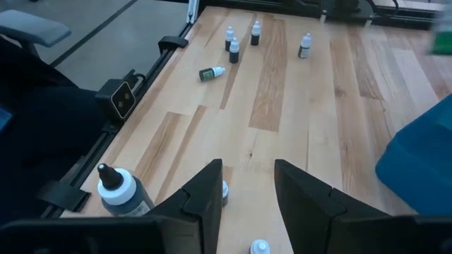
With x increasing rightward, is the step dx from the dark nozzle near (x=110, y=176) to the image centre positive?
Yes.
During a left-to-right gripper sweep in the camera's view, is the larger bottle near (x=126, y=200) reached before or after the gripper's present spot?
Before.
If the photo were flipped horizontally, which side would the dark nozzle be on, right or left?
Right.
